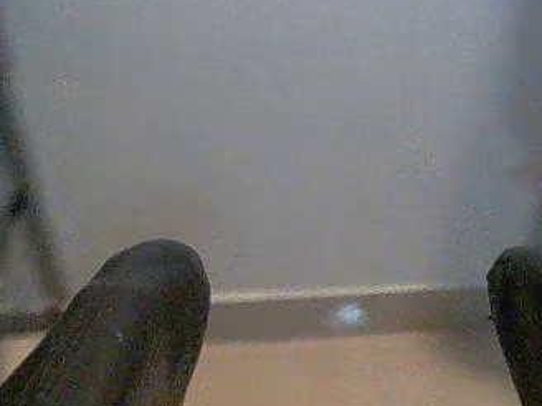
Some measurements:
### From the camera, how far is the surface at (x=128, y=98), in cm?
I'd say 86.2cm.

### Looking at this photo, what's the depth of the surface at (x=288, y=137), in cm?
Maybe 90.5cm.

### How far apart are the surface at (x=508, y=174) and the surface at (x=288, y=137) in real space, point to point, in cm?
Roughly 32.1cm in a straight line.

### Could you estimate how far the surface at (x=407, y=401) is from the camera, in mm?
About 958mm.

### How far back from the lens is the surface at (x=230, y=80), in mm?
About 857mm.

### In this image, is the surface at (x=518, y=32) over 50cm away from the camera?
Yes.

